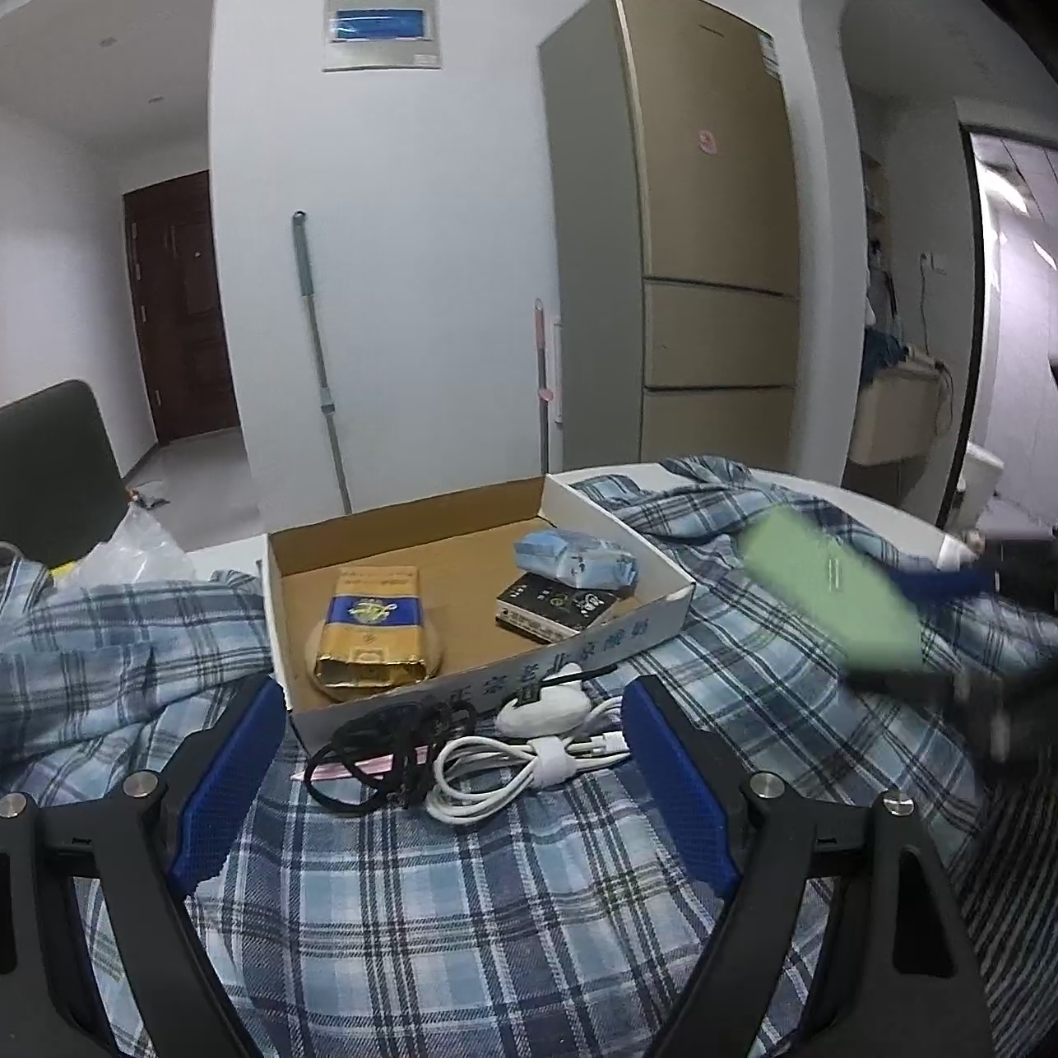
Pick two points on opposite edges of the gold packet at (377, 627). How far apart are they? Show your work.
Real size ≈ 5.4 cm
Edge pixels: (323, 629), (424, 627)
Apparent size = √((424 − 323)² + (629 − 627)²) = 101 px
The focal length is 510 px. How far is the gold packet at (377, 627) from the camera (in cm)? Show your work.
Depth = focal length × real size / apparent size = 510 × 5.4 / 101 = 27.3 cm
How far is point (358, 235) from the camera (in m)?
1.15
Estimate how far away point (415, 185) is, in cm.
111.6
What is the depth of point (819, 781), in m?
0.19
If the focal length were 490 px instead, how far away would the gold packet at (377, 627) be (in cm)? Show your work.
Depth = focal length × real size / apparent size = 490 × 5.4 / 101 = 26.2 cm
